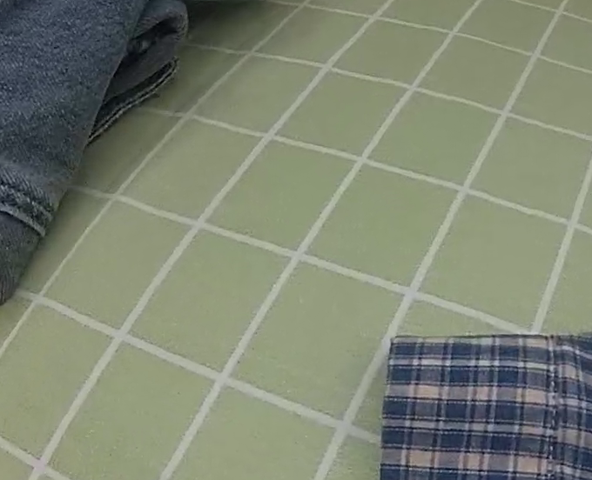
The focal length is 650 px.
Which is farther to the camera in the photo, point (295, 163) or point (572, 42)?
point (572, 42)

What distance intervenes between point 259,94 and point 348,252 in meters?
0.092

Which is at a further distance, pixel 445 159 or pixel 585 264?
pixel 445 159

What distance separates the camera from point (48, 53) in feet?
0.696

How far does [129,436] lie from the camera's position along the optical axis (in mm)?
171

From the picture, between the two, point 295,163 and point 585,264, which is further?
point 295,163

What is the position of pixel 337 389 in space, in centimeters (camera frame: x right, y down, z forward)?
(1.1, 4.0, 17.1)

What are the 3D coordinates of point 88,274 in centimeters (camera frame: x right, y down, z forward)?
(-7.0, 0.9, 21.1)

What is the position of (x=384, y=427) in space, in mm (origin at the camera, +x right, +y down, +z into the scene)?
(21, 45, 151)

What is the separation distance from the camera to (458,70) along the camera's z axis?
25.6 cm

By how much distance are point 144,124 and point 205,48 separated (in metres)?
0.054

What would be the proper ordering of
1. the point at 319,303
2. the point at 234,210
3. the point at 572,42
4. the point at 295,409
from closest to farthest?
the point at 295,409 < the point at 319,303 < the point at 234,210 < the point at 572,42

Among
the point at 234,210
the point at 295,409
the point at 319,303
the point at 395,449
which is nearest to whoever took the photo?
the point at 395,449

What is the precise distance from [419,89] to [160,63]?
0.336ft

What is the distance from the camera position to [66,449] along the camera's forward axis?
0.171m

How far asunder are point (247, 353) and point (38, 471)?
7.1 cm

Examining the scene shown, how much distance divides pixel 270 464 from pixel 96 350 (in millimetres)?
68

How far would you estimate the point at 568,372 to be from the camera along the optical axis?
0.147 meters

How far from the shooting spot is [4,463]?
17.1 centimetres

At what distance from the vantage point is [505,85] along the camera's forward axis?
0.248m

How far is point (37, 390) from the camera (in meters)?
0.185

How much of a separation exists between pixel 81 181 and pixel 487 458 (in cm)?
18.0

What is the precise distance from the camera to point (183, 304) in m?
0.197
